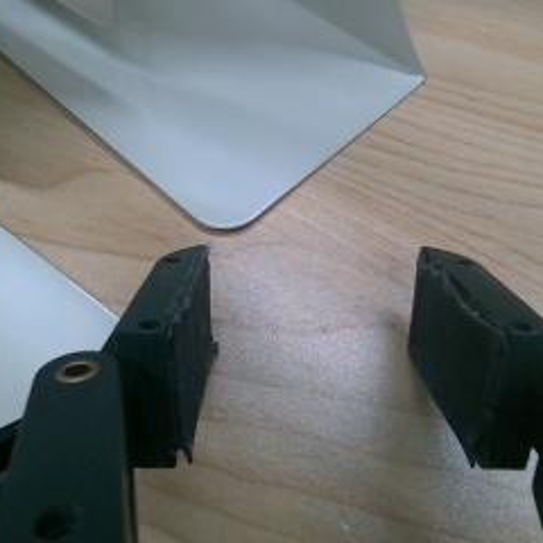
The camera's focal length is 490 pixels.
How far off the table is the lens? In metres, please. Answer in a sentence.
The lens's height over the table is 0.10 m.
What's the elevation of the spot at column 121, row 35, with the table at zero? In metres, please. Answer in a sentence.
Measured up from the table, the spot at column 121, row 35 is at 0.00 m.
